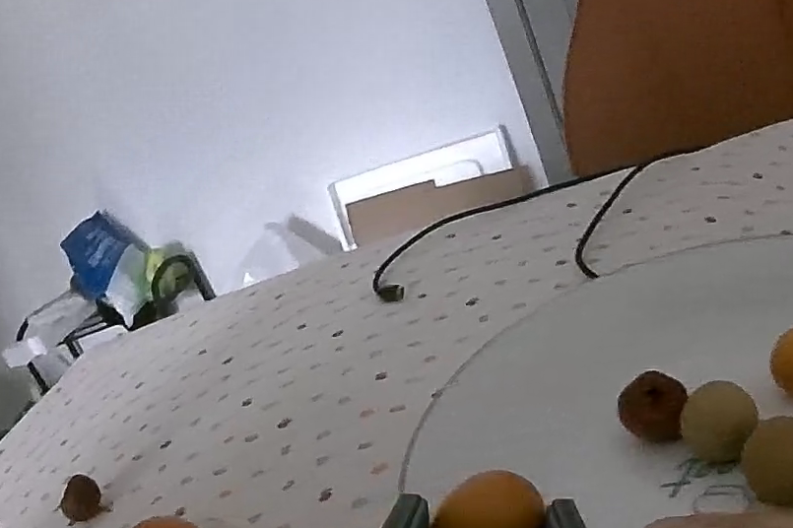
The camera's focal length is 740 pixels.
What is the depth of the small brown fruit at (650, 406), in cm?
25.4
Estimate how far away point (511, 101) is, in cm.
163.3
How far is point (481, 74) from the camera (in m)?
1.61
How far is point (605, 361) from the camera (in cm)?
28.0
